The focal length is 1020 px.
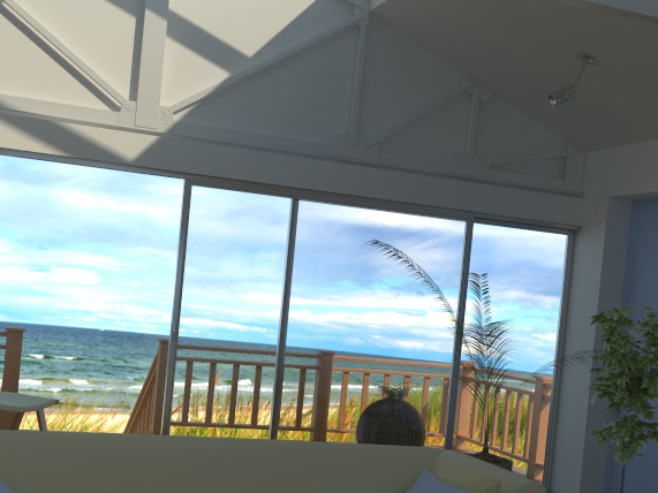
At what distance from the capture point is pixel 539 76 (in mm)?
6708

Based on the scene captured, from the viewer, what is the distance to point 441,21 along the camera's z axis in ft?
21.8

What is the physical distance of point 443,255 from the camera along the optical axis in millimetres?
7209

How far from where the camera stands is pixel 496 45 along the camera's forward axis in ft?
21.6

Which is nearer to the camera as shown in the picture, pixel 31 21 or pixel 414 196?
pixel 31 21

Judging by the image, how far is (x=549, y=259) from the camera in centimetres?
753

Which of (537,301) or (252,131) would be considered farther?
(537,301)

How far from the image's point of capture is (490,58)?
6810 mm

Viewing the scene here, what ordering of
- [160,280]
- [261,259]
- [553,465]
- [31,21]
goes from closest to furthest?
[31,21] < [261,259] < [553,465] < [160,280]

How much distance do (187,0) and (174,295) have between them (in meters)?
1.88

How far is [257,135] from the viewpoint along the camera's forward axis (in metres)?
6.78

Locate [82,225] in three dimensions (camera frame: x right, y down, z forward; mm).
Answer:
(-3038, -252, 12911)

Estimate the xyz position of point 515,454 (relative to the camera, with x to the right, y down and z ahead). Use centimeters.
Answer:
(138, 154, 742)

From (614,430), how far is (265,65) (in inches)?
128

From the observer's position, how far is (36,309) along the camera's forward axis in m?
12.7

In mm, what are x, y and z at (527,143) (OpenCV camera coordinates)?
(1449, -752, 7465)

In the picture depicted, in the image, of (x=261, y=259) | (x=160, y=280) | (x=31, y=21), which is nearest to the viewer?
(x=31, y=21)

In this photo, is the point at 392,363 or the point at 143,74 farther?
the point at 392,363

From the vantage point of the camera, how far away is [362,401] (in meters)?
7.00

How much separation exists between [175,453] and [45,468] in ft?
1.69

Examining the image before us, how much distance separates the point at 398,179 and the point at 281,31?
124cm

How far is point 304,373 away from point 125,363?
6.59 metres

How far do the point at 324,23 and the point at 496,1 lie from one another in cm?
139
